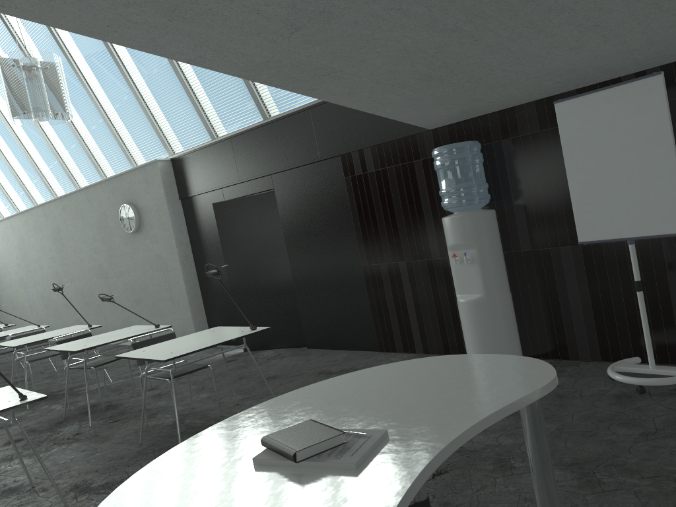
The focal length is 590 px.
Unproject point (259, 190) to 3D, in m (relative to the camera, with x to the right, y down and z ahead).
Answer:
(-0.90, -0.72, 6.66)

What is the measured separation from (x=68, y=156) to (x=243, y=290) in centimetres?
446

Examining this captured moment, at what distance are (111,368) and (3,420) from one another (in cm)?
416

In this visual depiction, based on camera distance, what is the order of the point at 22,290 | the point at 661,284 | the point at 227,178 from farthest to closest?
the point at 22,290, the point at 227,178, the point at 661,284

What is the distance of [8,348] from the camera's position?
7.78 meters

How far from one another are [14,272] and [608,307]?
11.6 metres

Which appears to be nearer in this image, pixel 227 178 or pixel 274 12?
pixel 274 12

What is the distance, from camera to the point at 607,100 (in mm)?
3636

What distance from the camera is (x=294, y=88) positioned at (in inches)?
150

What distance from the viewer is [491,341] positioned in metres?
4.42

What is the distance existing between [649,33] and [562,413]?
2.23 metres

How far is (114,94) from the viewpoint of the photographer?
7.80m

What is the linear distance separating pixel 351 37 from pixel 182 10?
2.90 feet

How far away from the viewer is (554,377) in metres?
1.83

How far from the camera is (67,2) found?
8.47 feet

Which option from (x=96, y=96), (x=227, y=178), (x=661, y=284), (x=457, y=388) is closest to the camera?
(x=457, y=388)

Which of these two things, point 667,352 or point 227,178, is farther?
point 227,178

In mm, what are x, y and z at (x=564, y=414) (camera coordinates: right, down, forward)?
(1339, 956, 3467)

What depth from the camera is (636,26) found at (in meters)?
3.16

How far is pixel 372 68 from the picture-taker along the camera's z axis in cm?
355

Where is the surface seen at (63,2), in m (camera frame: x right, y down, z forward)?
(-1.21, -1.11, 2.58)

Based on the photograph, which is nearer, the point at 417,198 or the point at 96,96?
the point at 417,198

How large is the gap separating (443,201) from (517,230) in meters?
0.64
